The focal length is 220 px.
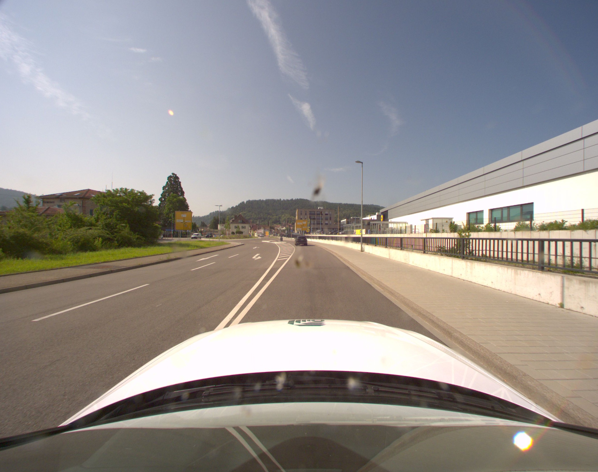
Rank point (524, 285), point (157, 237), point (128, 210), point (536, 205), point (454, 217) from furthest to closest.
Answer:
1. point (157, 237)
2. point (454, 217)
3. point (128, 210)
4. point (536, 205)
5. point (524, 285)

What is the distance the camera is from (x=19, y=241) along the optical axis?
11.5 m

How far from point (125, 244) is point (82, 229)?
133 inches

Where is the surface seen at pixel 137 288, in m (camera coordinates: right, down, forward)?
(-5.06, 1.62, 6.84)

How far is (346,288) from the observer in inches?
256

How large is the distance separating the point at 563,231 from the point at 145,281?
20.8 meters

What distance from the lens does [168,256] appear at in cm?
1650

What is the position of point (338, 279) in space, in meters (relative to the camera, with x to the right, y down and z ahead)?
(1.22, 1.55, 7.82)

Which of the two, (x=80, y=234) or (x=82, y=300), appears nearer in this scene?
(x=82, y=300)

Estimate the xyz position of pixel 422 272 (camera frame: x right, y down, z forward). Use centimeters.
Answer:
(453, 141, 853)

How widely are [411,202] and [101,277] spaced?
43.3 m

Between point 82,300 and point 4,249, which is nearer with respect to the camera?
point 82,300

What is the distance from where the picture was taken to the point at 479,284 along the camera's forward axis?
6.35 meters

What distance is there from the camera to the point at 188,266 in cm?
1205

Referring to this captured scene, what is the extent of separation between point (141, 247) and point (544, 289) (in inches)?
1124

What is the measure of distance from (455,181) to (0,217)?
40904 mm

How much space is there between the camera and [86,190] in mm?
50105

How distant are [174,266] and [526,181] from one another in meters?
27.0

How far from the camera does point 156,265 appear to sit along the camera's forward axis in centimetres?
1266

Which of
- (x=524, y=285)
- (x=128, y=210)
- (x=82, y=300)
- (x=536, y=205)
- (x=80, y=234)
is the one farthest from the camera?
(x=128, y=210)

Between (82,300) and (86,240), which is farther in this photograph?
(86,240)

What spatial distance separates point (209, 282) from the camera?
24.9 feet

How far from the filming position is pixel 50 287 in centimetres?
722
